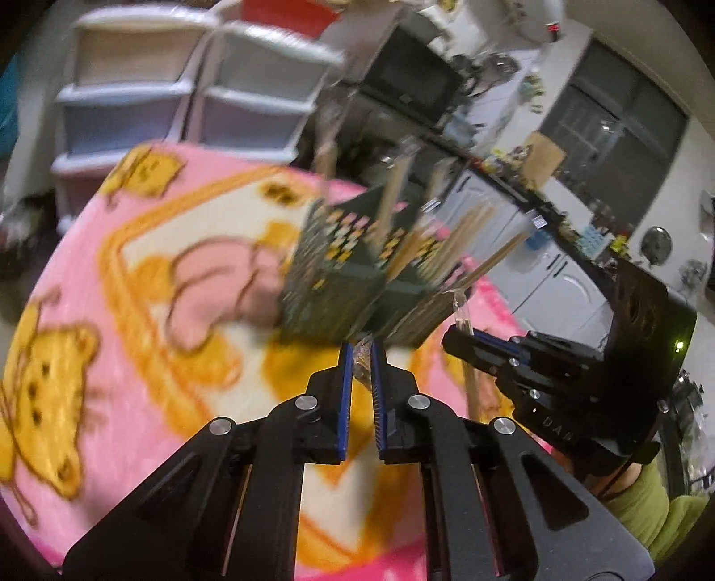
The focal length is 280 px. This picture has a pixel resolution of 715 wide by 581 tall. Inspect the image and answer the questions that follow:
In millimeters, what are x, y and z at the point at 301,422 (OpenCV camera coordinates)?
(-16, 40, 72)

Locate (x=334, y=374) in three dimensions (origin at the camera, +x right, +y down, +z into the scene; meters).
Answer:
(-0.008, 0.033, 0.098)

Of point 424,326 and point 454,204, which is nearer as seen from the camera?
point 424,326

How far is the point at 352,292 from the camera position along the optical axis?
232 mm

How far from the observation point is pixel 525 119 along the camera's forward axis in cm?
160.6

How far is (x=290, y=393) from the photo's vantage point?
8.89 inches

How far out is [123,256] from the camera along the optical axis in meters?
0.23

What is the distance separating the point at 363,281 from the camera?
224 mm

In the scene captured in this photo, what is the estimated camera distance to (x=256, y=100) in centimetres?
52.1

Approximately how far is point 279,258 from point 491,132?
2072 millimetres

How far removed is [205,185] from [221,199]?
50 millimetres

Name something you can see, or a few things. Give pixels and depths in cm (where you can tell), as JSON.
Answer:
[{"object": "dark green mesh utensil holder", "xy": [340, 286]}, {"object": "pink blanket", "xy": [134, 358], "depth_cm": 17.2}]

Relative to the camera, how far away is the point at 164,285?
0.23m

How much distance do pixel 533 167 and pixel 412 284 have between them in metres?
2.07

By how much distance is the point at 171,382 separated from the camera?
178mm

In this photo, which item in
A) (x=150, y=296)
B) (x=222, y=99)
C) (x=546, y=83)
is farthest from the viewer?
(x=546, y=83)

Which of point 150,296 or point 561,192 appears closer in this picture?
point 150,296

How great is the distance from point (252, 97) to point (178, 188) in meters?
0.34
